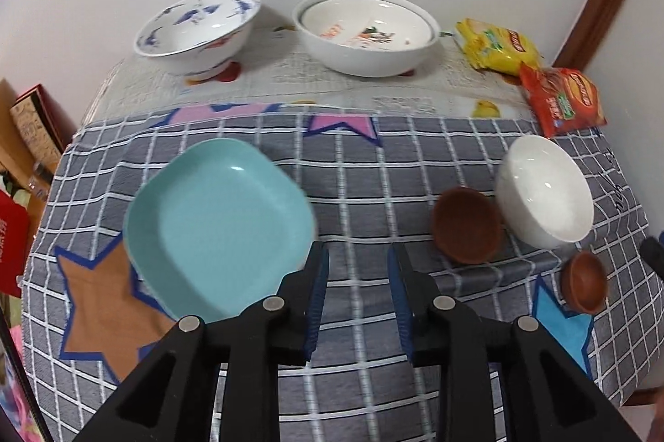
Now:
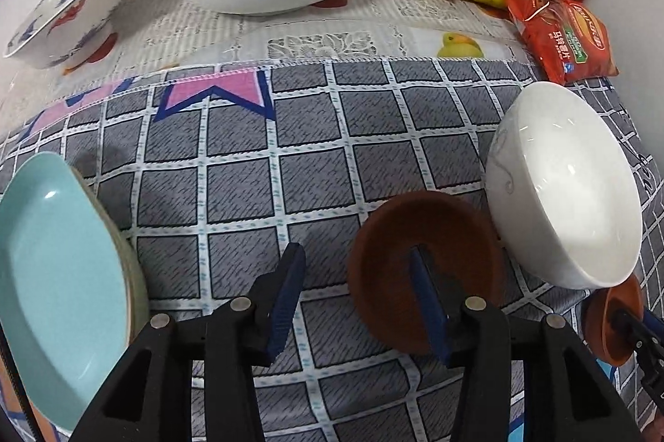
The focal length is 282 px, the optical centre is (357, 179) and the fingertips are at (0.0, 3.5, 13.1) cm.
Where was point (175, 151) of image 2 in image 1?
[321, 156]
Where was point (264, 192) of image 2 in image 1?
[378, 185]
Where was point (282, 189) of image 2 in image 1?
[388, 184]
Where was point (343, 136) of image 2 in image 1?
[419, 160]
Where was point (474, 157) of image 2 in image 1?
[490, 177]
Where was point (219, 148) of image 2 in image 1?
[350, 158]
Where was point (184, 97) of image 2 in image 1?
[323, 125]
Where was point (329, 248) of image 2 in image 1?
[414, 216]
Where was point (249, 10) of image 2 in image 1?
[355, 73]
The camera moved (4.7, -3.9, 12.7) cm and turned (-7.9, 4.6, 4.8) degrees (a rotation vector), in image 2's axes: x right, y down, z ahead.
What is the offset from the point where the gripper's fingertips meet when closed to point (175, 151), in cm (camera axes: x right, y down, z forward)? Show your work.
Match in image 1: (321, 156)
Lens distortion: too large to triangulate
Estimated depth: about 14.0 cm
Right of the camera: about -10.8 cm
Down from the camera: about -1.7 cm
From the fingertips = (right, down, depth) - fingertips = (-10.8, -1.7, 14.0) - (0.0, 3.5, 13.1) = (-10.8, -5.2, 0.9) cm
Between the fingers? no
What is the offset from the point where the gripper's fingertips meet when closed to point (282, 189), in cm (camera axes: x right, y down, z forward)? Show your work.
Match in image 1: (388, 184)
Lens distortion: small
With the camera's turn undone = (388, 184) rotated by (7.9, -4.6, -4.8) degrees = (364, 143)
Parallax in x = 364 - 282 = 82 px
Pixels from centre = 364 - 357 = 7 px
Depth = (focal length * move right - pixels from centre * move ahead) / parallax = (282 * 4.7 - 7 * 12.7) / 82 = (1325.4 - 88.9) / 82 = 1236.5 / 82 = 15.1 cm
Right of the camera = (x - centre x) * depth / focal length = (282 - 357) * 15.1 / 282 = -4.0 cm
Down from the camera = (y - centre y) * depth / focal length = (189 - 179) * 15.1 / 282 = 0.5 cm
From the fingertips = (right, down, depth) - fingertips = (-4.0, 0.5, 15.1) - (0.0, 3.5, 13.1) = (-4.0, -3.0, 2.0) cm
Between the fingers? no
